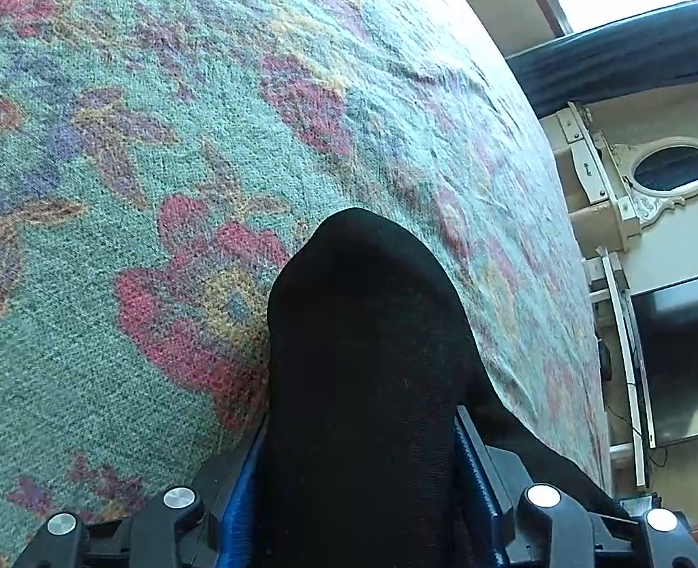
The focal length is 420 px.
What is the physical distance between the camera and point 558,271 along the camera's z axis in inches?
26.16

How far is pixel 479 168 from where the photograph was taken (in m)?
0.425

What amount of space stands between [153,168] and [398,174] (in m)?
0.158

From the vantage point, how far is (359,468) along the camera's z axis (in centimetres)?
8.9

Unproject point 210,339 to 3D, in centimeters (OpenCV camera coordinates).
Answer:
(-4.0, 1.5, 11.4)

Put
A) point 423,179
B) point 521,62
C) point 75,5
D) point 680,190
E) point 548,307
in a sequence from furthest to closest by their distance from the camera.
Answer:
point 521,62 → point 680,190 → point 548,307 → point 423,179 → point 75,5

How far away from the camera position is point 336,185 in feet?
0.630

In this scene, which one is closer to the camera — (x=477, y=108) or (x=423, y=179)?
(x=423, y=179)

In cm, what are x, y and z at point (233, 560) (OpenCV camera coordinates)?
(-2.3, 5.3, 6.5)

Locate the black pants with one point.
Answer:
[367,374]

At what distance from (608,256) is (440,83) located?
2.061 m

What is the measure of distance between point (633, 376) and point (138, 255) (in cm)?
197.6

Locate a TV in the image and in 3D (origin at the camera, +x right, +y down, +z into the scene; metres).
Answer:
(680, 361), at (1.571, 0.337, 1.489)

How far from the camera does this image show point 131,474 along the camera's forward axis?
0.271ft

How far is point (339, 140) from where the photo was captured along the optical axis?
0.204 m

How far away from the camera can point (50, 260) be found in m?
0.083

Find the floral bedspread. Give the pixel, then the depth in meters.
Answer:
[88,129], 0.098 meters

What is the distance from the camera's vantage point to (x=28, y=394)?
69 millimetres

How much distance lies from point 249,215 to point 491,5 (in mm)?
3094

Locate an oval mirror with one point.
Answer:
[667, 170]

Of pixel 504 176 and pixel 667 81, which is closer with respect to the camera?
pixel 504 176
